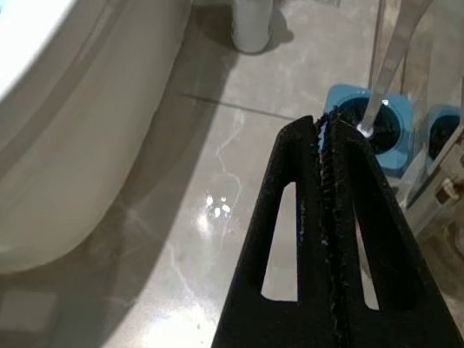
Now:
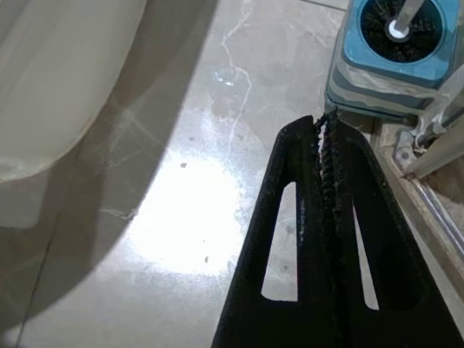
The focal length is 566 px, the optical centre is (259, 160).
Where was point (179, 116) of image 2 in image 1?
[177, 214]
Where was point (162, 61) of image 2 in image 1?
[164, 168]
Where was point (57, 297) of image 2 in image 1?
out of view
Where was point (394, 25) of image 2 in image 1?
[361, 128]
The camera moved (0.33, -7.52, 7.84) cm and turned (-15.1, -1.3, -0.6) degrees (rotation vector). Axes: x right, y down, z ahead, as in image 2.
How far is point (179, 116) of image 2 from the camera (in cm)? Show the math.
Same point in image 1: (177, 214)
Lens distortion: small
Without the rotation = (177, 214) rotated by (15.1, 1.3, 0.6) degrees = (190, 63)
Parallax in y = 63 − 116 = -53 px
Pixels from centre = 63 − 160 = -97 px
Depth = (focal length × move down − pixels from centre × move ahead) ÷ parallax = (566 × (-7.52) − (-97) × 7.84) ÷ (-53) = (-4256.32 − (-760.48)) ÷ (-53) = -3495.84 ÷ (-53) = 66.0 cm
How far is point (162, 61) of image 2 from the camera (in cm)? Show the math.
Same point in image 1: (164, 168)
Lens distortion: small
Without the rotation = (164, 168) rotated by (15.1, 1.3, 0.6) degrees = (175, 15)
Parallax in y = 15 − 61 = -46 px
Pixels from centre = 15 − 160 = -145 px
Depth = (focal length × move down − pixels from centre × move ahead) ÷ parallax = (566 × (-7.52) − (-145) × 7.84) ÷ (-46) = (-4256.32 − (-1136.8)) ÷ (-46) = -3119.52 ÷ (-46) = 67.8 cm
